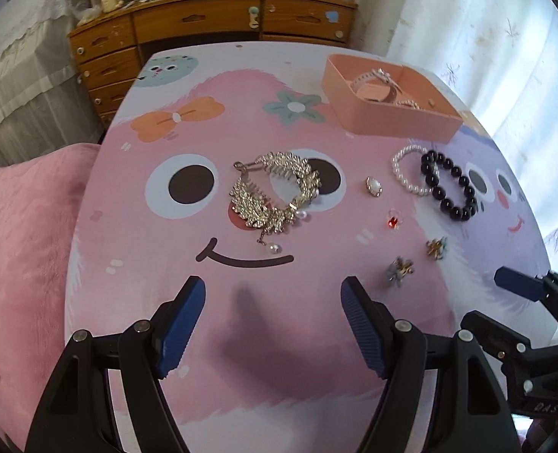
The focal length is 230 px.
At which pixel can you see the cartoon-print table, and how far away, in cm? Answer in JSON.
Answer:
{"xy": [127, 241], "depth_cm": 16.1}

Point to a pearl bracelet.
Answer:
[409, 173]

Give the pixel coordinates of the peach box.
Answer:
(389,101)

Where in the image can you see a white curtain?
[488,44]

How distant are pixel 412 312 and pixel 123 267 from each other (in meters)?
0.23

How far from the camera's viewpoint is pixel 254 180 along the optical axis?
197 mm

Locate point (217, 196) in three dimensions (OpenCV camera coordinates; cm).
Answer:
(-5.1, -2.5, 18.8)

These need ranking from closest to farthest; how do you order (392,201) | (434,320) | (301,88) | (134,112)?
1. (434,320)
2. (392,201)
3. (134,112)
4. (301,88)

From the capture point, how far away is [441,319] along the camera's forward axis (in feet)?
0.51

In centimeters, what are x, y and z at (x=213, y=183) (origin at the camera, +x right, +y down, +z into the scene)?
(-5.6, -3.7, 19.3)

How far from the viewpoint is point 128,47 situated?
574 mm

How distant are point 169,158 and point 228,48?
28.5cm

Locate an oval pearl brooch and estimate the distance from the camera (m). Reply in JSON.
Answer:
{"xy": [373, 185], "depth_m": 0.201}

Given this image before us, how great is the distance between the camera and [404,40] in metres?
0.40

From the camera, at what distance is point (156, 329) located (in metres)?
0.07

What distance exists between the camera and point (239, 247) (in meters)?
0.17

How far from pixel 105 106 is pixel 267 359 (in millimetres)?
1257

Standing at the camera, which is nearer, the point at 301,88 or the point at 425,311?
the point at 425,311

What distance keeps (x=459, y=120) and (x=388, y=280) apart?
0.791 ft

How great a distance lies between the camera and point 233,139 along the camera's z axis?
0.22 m

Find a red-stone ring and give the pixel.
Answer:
[392,220]

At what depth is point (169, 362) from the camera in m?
0.07

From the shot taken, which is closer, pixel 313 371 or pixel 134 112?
pixel 313 371
